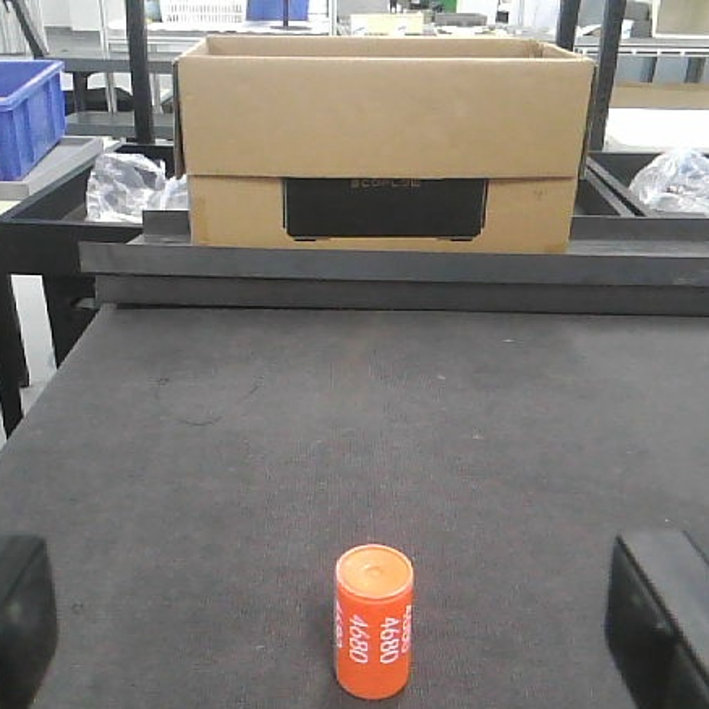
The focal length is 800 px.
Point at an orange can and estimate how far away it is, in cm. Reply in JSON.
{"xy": [371, 573], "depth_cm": 45.8}
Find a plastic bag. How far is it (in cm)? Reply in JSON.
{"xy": [682, 182], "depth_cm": 165.0}
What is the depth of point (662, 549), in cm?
9.9
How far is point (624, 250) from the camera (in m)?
1.145
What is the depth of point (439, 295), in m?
0.968
